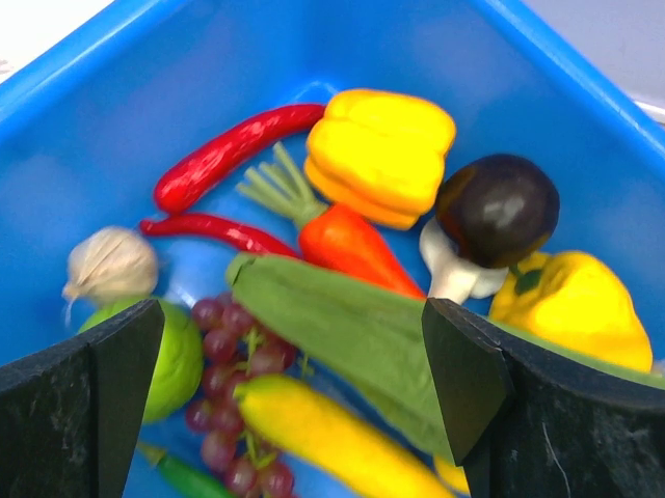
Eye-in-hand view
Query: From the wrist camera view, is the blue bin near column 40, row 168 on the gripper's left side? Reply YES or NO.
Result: YES
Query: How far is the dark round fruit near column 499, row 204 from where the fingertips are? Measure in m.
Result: The separation between the fingertips and the dark round fruit near column 499, row 204 measures 0.141 m.
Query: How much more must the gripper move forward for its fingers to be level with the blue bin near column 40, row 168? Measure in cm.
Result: Depth-wise, along the approach, the blue bin near column 40, row 168 lies in front of the fingers by 7.5 cm.
